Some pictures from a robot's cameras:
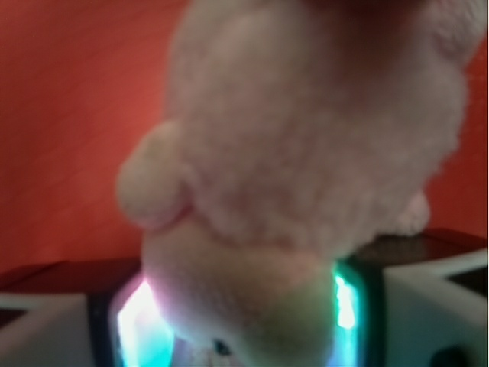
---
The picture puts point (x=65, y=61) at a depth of 76 millimeters.
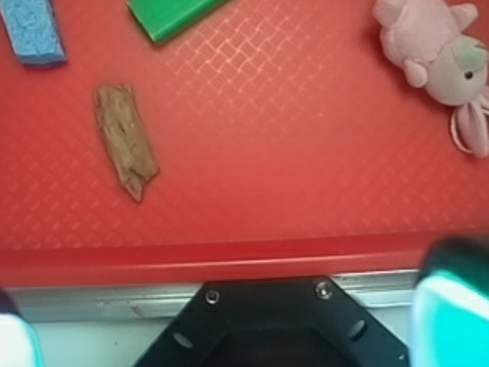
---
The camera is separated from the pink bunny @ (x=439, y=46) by 277 millimeters.
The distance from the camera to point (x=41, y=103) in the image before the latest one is 76 millimeters.
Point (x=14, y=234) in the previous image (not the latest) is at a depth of 74 millimeters.
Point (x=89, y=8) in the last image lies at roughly 296 millimeters from the camera.
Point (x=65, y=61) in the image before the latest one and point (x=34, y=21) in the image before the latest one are 20 millimeters apart.
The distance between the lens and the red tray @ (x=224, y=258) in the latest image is 288 millimeters.
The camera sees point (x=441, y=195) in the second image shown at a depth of 305 millimeters.
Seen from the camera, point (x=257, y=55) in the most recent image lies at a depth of 300 millimeters.
